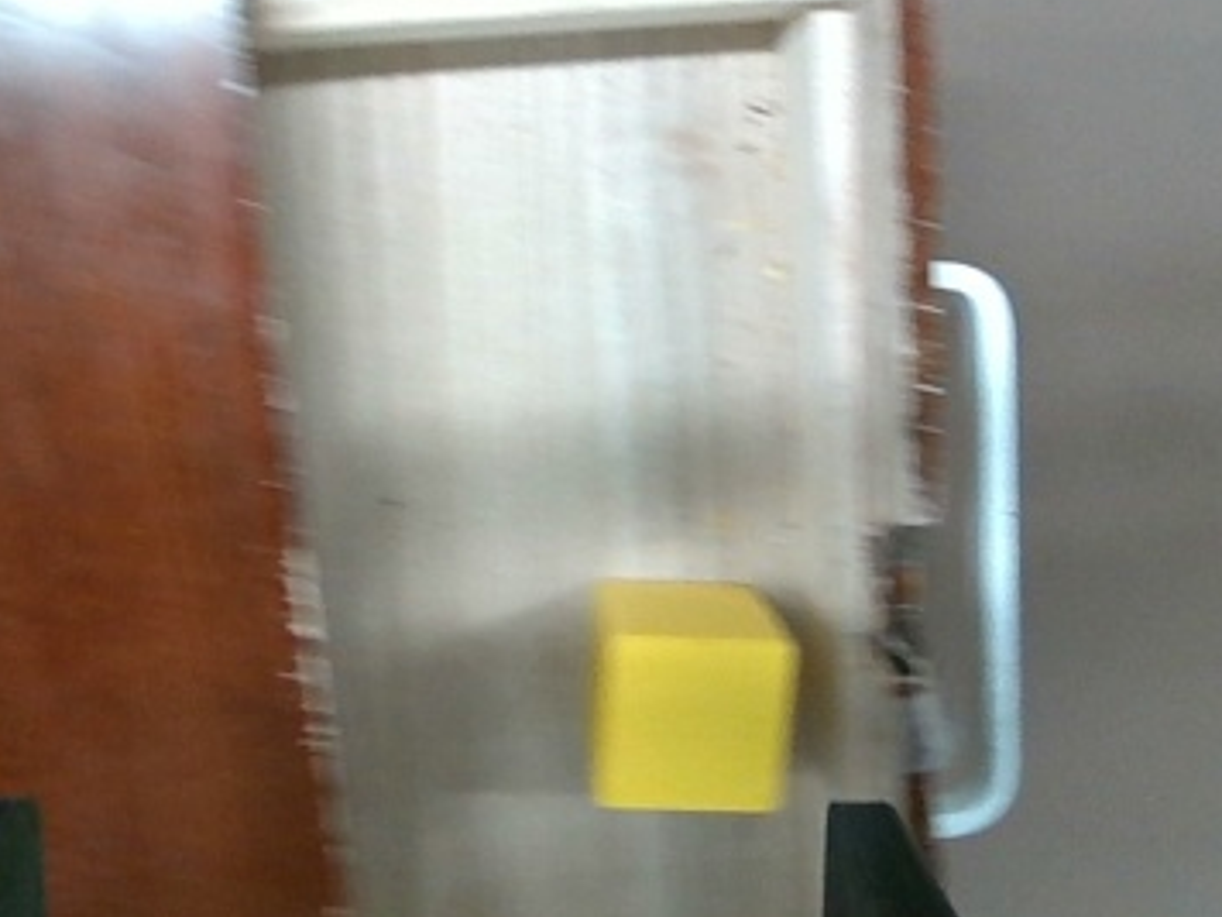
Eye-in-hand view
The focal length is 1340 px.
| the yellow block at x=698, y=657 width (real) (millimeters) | 52 |
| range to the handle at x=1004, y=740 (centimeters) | 38.0 |
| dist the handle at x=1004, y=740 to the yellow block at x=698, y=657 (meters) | 0.102 |
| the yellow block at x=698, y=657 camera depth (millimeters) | 349 |
